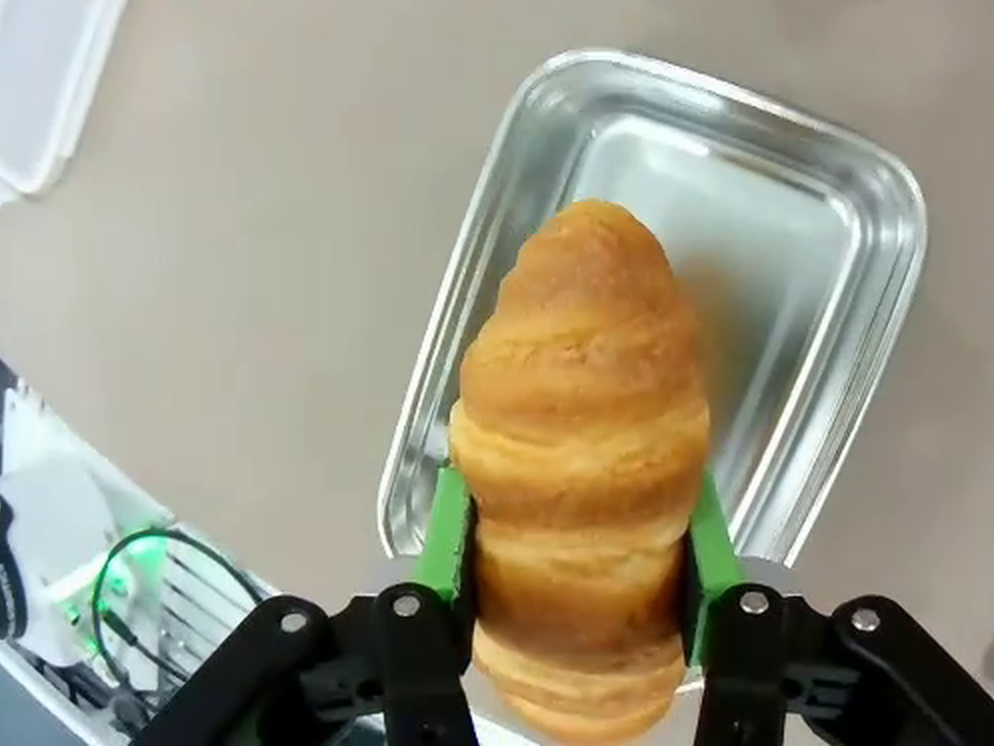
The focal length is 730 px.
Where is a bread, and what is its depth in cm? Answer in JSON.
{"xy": [581, 411], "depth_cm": 11.3}
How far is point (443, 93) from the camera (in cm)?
26.8
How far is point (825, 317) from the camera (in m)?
0.237
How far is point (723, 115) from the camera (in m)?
0.213
